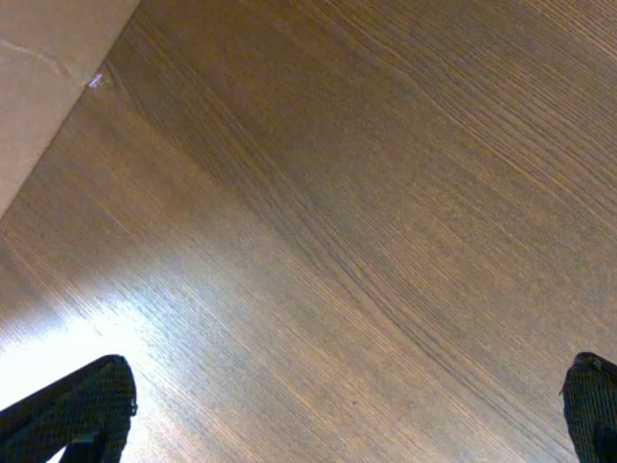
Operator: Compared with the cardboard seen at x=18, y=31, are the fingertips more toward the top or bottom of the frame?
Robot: The fingertips are closer to the bottom edge than the cardboard seen at x=18, y=31.
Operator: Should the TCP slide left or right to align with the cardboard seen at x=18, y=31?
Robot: The cardboard seen at x=18, y=31? left.
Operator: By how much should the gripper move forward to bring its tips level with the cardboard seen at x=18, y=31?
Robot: It's 32.2 cm.
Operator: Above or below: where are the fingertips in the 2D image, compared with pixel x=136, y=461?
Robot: The fingertips appear above pixel x=136, y=461 in the 2D image.
